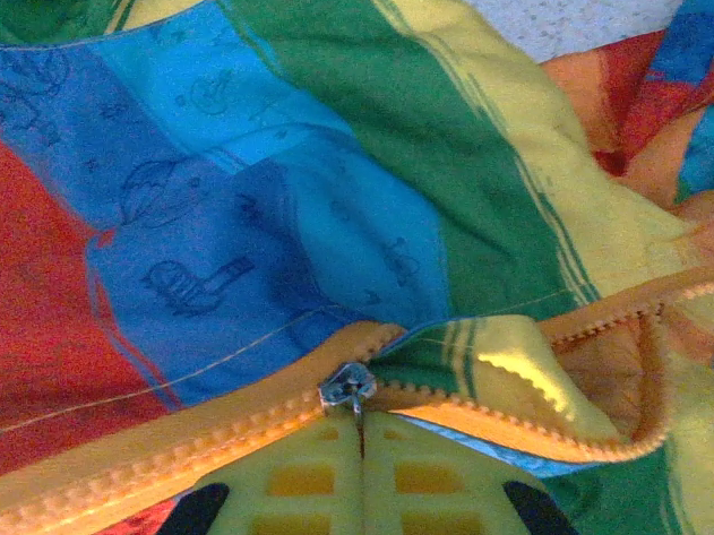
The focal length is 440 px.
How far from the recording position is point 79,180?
0.16 m

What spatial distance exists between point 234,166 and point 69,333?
0.07m

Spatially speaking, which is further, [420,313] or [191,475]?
[420,313]

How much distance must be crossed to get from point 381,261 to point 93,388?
0.09 meters

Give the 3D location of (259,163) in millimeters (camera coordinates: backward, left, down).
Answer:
(-155, 34, -36)

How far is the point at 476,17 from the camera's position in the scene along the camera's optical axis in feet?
0.61

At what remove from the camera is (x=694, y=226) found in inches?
6.15

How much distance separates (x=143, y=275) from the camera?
137mm

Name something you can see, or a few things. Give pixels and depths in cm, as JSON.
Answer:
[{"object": "orange zipper", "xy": [164, 447], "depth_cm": 8.9}]

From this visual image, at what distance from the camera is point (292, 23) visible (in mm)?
178

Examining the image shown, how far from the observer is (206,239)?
0.14 metres

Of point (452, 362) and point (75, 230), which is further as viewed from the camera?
point (75, 230)

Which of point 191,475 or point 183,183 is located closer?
point 191,475

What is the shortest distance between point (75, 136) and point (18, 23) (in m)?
0.06

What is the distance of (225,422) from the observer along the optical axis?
9.2 cm

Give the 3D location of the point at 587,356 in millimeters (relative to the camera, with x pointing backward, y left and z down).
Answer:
(-140, -73, 28)

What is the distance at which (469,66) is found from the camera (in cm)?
17.0

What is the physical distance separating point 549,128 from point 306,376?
0.425 ft
